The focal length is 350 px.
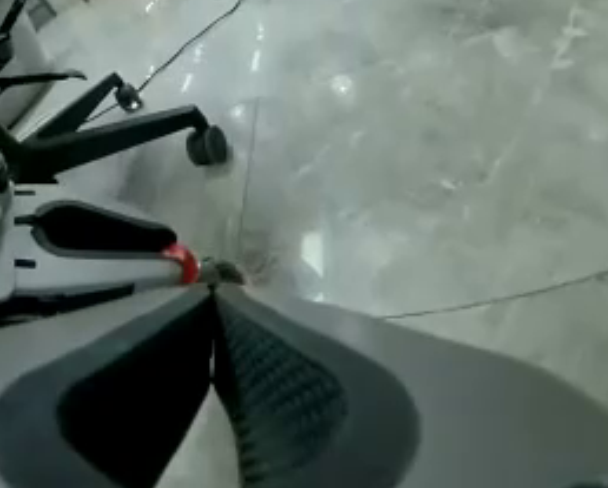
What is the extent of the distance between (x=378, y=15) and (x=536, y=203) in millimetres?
495

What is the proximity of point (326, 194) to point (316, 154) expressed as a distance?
0.244ft

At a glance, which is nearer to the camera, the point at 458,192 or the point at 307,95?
the point at 458,192

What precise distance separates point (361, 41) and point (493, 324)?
0.527m

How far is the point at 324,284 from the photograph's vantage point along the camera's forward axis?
0.423 m

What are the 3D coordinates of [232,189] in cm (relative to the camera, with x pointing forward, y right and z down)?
(53.4, -10.7, -7.9)

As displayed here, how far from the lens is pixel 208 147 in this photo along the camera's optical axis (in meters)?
0.540

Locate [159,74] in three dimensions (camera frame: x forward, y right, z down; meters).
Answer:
(0.835, -0.388, -0.449)

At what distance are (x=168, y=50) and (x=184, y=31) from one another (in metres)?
0.098

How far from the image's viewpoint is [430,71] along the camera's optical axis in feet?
1.714

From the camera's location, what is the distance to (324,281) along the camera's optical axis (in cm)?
42.5

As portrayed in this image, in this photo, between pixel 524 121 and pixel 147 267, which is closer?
pixel 147 267

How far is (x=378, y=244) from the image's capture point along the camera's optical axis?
1.400 feet

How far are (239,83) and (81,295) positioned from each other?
2.029ft

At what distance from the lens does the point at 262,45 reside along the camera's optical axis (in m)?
0.725

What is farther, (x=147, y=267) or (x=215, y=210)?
(x=215, y=210)

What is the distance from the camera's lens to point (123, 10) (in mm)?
1419

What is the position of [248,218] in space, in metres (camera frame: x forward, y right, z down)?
(0.499, -0.075, -0.034)

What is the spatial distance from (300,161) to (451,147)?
0.207 metres

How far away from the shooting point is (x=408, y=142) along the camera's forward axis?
0.476 m

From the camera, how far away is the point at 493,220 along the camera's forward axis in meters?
0.396

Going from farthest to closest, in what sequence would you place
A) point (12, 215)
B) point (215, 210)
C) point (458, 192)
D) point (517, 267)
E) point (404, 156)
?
point (215, 210)
point (404, 156)
point (458, 192)
point (517, 267)
point (12, 215)

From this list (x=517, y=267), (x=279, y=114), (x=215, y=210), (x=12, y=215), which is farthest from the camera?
(x=279, y=114)
